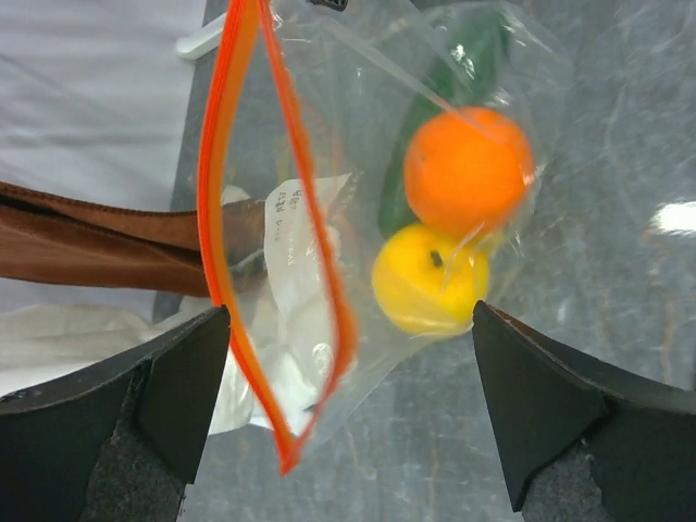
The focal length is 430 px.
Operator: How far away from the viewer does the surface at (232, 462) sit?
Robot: Approximately 55.3 centimetres.
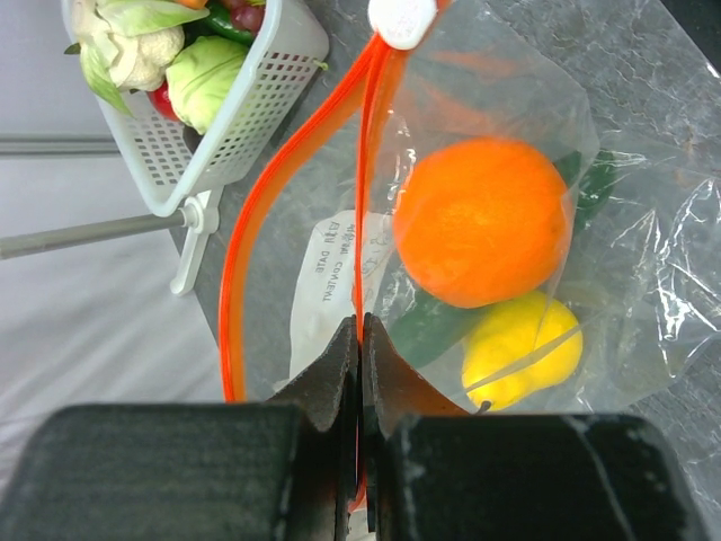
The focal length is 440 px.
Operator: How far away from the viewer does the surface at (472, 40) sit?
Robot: Approximately 31.3 centimetres.
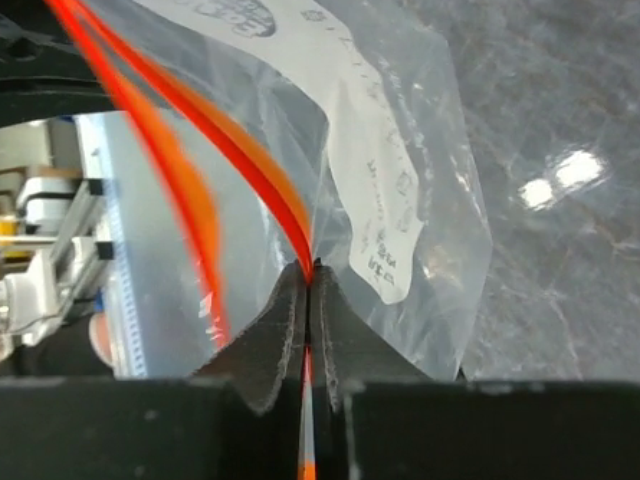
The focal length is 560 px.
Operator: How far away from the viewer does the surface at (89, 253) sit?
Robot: Approximately 84.8 centimetres.
